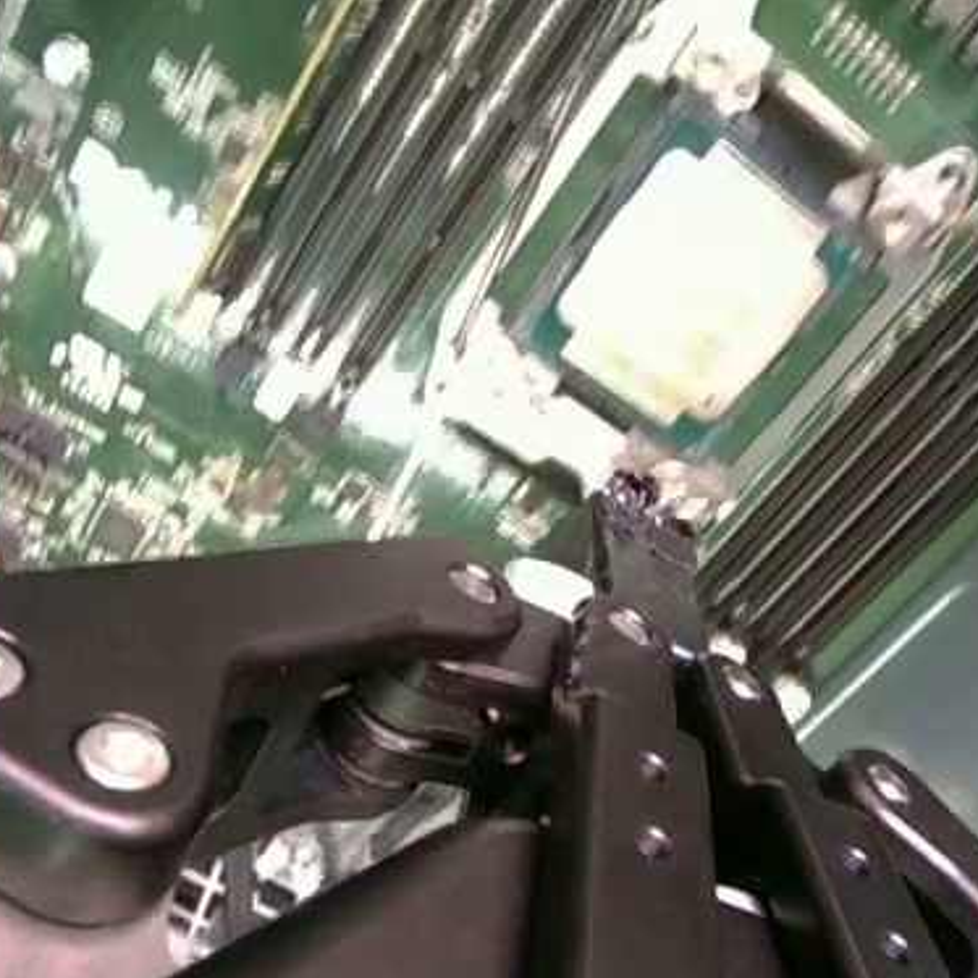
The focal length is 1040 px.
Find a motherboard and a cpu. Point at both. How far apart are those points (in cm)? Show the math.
Motherboard: at (103, 234), depth: about 20.9 cm
Cpu: at (698, 276), depth: about 20.4 cm
Gap across the image: about 12.0 cm
Depth gap = 20.9 - 20.4 = 0.5 cm
Total distance = sqrt(gap across the image^2 + depth gap^2) = sqrt(12.0^2 + 0.5^2) = 12.0 cm
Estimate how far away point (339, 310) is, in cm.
21.3
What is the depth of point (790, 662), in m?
0.250
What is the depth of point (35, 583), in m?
0.079
